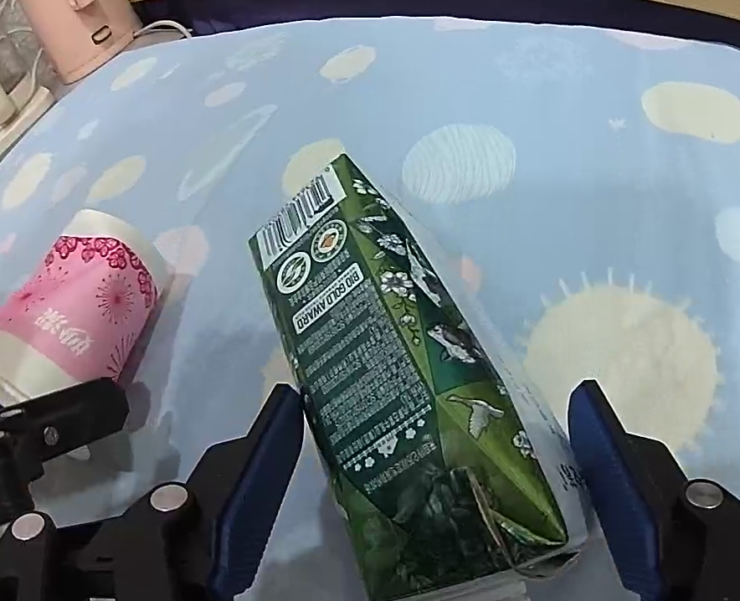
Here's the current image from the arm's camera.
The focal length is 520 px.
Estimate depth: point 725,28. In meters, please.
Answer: Depth: 0.21 m.
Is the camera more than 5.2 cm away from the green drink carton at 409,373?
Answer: Yes
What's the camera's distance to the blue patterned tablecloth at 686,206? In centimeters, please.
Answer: Looks like 16 cm.
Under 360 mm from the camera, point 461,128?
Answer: Yes
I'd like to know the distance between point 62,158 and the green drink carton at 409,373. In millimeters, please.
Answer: Best guess: 388 mm.
